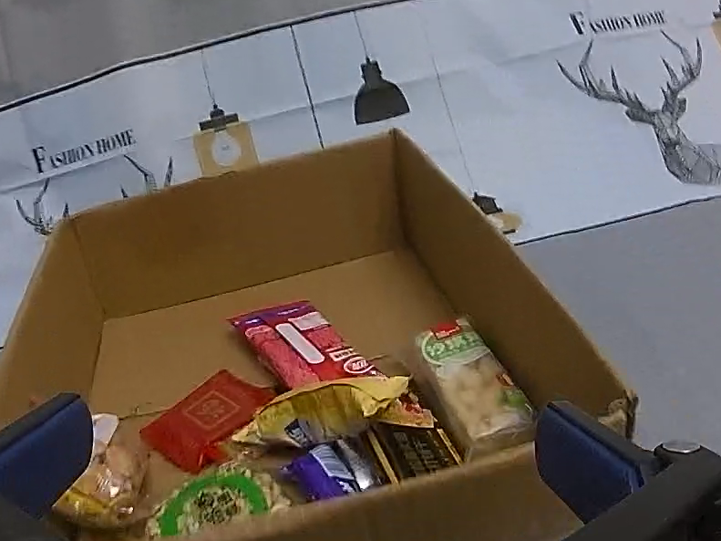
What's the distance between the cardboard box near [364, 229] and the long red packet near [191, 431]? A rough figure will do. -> 229 mm
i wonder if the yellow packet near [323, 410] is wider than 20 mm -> yes
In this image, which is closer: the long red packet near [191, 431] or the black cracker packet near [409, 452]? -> the black cracker packet
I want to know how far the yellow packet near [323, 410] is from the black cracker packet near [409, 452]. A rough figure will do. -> 51 mm
